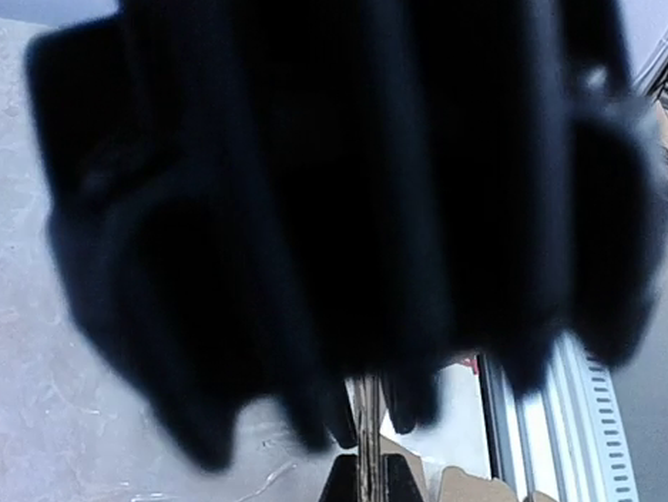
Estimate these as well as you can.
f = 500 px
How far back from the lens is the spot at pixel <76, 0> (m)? Seen from the camera, the spot at pixel <76, 0> lies at a depth of 0.566 metres.
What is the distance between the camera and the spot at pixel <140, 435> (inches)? The camera sees the spot at pixel <140, 435> at a depth of 11.3 inches.
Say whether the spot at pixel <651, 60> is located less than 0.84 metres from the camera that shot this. Yes
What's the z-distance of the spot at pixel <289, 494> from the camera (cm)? The spot at pixel <289, 494> is at a depth of 29.2 centimetres.
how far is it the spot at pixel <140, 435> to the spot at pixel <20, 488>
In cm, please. Measured in 3D, the distance from the spot at pixel <140, 435> to the spot at pixel <20, 488> is 8.7 centimetres.
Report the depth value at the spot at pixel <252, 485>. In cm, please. Seen from the camera, the spot at pixel <252, 485> lies at a depth of 29.0 centimetres.
